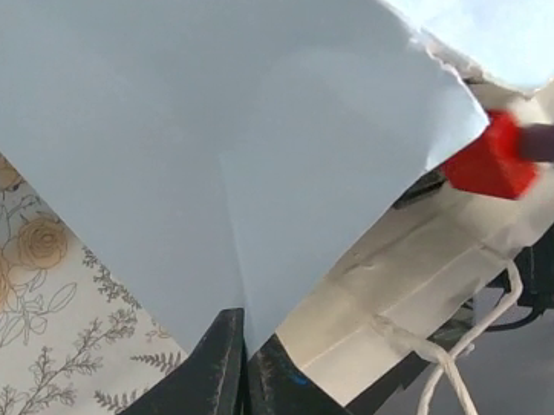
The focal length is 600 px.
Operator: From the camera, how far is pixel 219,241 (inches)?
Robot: 5 inches.
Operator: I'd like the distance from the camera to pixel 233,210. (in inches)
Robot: 5 inches, roughly.
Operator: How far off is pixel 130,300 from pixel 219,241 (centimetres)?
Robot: Somewhere around 22 centimetres.
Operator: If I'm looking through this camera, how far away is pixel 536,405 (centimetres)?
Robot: Estimated at 74 centimetres.
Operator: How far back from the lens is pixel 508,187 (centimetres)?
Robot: Roughly 12 centimetres.
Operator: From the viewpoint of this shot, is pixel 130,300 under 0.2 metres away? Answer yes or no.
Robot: No.
